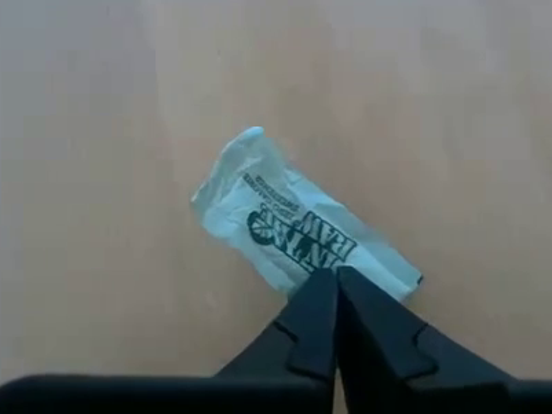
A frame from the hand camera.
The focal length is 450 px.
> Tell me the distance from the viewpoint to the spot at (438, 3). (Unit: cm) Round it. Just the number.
12
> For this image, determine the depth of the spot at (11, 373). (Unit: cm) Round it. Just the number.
12
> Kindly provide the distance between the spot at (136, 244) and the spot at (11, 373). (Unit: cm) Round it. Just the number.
5
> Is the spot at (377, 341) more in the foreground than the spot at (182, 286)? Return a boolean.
True
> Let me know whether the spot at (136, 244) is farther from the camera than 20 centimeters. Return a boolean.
False
